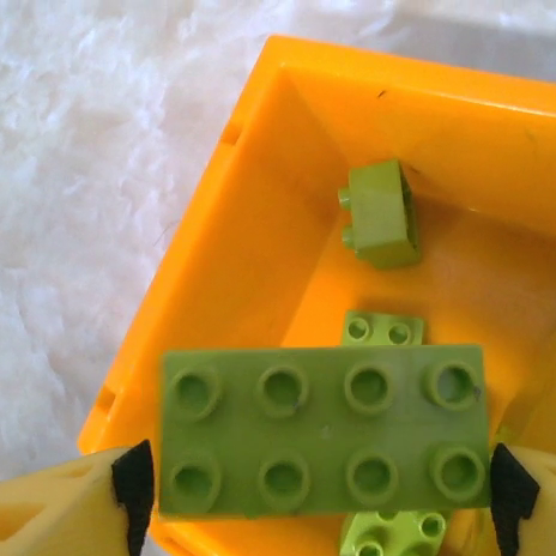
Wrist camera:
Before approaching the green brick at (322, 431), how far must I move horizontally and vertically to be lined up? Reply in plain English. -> 0.1 cm to the right and 1.1 cm up, roughly.
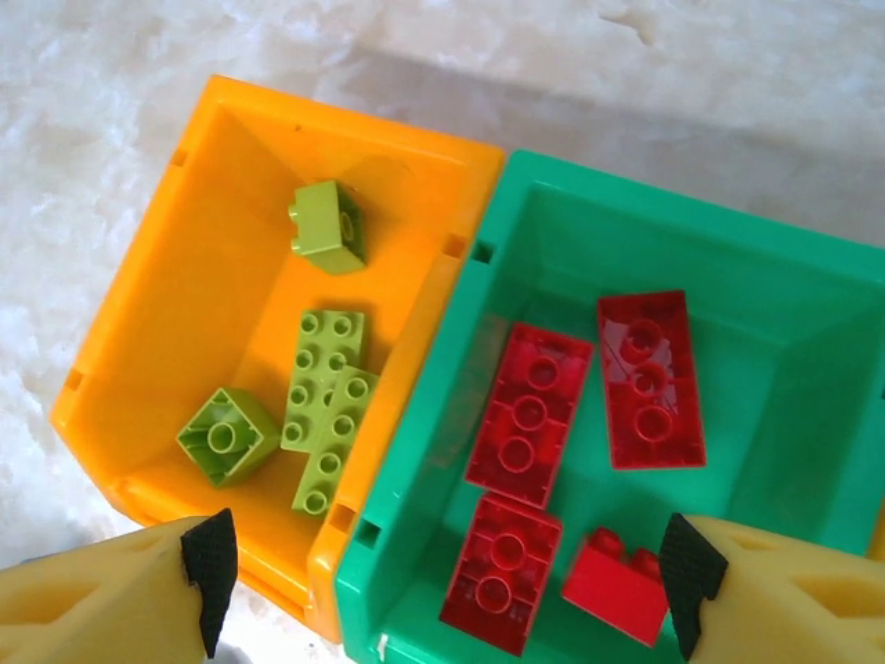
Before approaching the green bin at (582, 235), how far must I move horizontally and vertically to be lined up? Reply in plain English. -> 4.7 cm to the right and 2.3 cm up, roughly.
